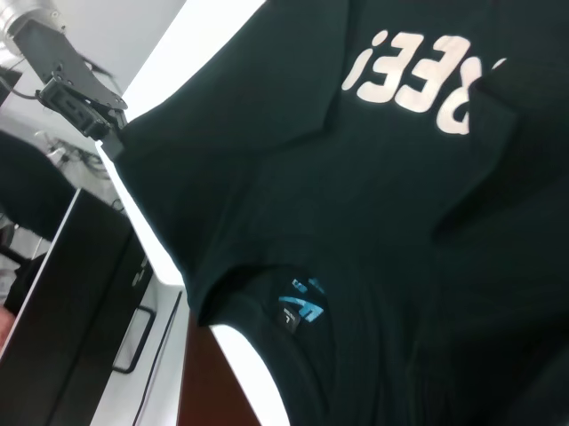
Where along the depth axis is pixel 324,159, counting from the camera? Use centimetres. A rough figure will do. 41 centimetres
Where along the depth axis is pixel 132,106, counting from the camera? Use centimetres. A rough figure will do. 75 centimetres
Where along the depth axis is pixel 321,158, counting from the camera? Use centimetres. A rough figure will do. 41 centimetres
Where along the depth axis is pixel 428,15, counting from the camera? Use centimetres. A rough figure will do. 41 centimetres
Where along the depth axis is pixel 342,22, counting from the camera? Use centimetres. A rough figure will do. 47 centimetres
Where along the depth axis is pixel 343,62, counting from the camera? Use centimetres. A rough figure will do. 44 centimetres
